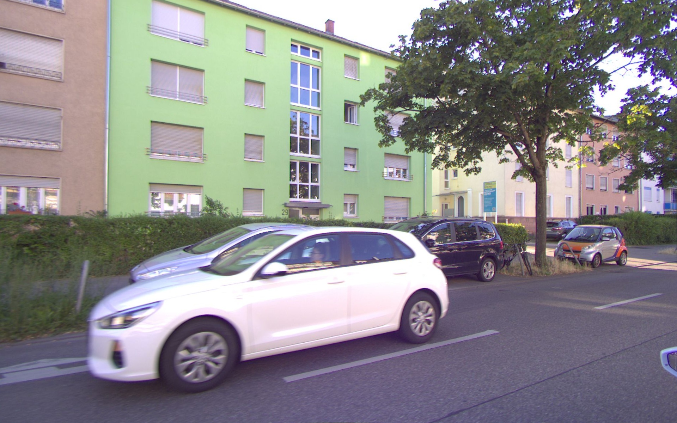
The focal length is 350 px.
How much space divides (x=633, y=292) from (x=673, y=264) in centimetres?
829

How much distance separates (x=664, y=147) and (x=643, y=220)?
28.2 feet

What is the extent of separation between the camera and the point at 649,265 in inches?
529

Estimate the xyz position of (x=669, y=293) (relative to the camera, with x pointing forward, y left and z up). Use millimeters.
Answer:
(7520, -7106, -1657)

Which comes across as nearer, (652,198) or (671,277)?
(671,277)

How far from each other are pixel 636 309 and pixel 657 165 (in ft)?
63.3

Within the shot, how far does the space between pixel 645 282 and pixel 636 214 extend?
20528mm

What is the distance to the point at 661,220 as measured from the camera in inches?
1069

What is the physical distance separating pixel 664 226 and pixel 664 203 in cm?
2481

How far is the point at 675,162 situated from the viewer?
19.9 metres

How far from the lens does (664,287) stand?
822 centimetres

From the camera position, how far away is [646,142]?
1923 centimetres

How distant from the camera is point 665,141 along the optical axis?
63.2ft

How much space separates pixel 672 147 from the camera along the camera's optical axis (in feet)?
66.6

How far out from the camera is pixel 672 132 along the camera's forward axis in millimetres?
19111

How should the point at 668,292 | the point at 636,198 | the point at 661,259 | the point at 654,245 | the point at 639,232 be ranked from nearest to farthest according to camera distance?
1. the point at 668,292
2. the point at 661,259
3. the point at 654,245
4. the point at 639,232
5. the point at 636,198

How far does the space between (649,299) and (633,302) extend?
0.63 meters

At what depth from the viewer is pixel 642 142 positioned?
19326mm

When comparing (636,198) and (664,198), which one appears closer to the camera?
(636,198)

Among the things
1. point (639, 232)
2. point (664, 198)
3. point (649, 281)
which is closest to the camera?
point (649, 281)

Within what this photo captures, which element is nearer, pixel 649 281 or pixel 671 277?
pixel 649 281

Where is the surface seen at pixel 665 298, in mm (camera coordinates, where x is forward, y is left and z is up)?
(6986, -6526, -1632)

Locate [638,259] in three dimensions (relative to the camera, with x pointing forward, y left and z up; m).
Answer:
(14.93, -12.80, -1.90)
